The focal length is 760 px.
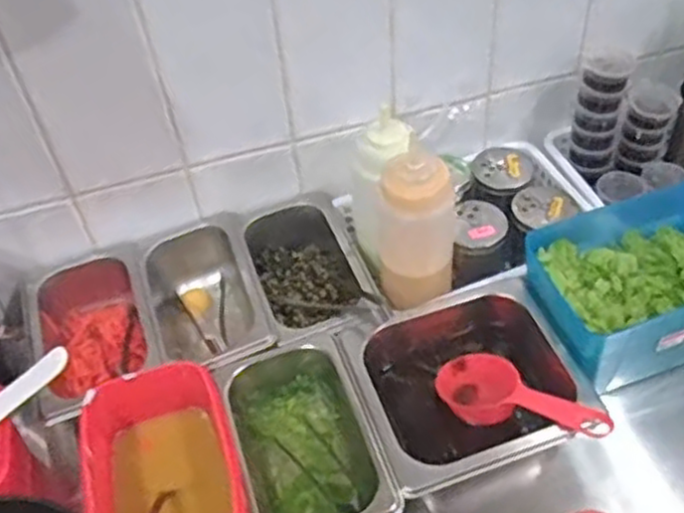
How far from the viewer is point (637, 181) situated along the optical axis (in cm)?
76.7

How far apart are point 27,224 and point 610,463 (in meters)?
0.558

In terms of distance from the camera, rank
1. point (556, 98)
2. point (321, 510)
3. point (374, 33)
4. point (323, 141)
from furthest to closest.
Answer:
point (556, 98), point (323, 141), point (374, 33), point (321, 510)

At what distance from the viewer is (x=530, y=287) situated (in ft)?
2.147

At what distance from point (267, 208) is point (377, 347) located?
0.203 meters

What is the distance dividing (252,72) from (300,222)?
0.183 metres

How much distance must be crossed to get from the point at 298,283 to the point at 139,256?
15.1 cm

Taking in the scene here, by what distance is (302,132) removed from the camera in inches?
28.50

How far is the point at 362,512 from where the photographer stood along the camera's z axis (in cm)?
54.7

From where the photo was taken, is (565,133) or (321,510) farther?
(565,133)

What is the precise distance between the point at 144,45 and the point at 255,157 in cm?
15.4

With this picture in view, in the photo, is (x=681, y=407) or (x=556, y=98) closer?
(x=681, y=407)

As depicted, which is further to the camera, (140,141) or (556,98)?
(556,98)

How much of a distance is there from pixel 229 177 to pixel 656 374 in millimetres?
431

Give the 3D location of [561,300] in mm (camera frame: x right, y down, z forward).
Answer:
(181, 37, 613)

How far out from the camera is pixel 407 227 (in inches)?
24.49

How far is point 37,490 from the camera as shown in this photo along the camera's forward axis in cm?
65.6

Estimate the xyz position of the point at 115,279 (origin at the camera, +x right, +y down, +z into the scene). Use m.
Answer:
(-0.220, 0.023, 0.758)

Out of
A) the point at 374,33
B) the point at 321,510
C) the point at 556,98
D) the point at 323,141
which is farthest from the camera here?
the point at 556,98

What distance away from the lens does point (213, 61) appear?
645 millimetres

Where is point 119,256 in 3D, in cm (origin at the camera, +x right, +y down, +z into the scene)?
(-20.6, 0.0, 72.2)

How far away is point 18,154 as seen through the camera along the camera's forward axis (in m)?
0.652

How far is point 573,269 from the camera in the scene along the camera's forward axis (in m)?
0.654
